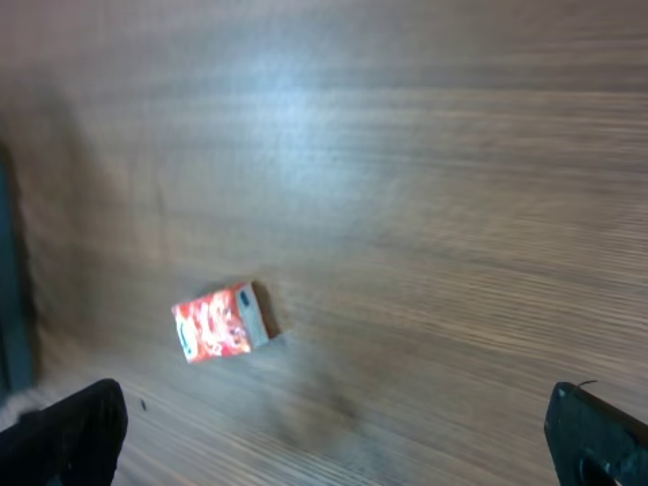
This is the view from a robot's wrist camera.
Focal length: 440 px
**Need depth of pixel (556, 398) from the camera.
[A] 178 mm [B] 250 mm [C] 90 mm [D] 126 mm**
[C]

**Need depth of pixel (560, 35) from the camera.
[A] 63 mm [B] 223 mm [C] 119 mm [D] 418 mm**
[B]

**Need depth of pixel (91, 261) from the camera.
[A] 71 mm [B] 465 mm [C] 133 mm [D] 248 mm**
[B]

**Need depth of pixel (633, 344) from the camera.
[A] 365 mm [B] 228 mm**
[B]

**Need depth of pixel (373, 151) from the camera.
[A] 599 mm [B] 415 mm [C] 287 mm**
[C]

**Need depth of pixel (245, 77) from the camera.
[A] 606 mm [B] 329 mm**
[B]

